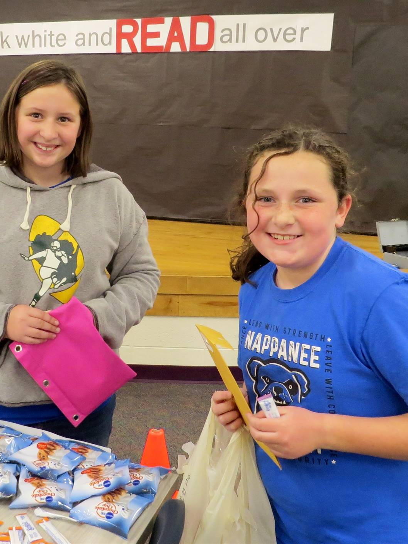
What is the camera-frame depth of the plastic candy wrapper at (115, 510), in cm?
92.2
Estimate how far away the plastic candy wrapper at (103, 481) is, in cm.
98.3
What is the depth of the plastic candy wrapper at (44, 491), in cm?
95.8
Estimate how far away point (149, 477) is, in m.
1.010
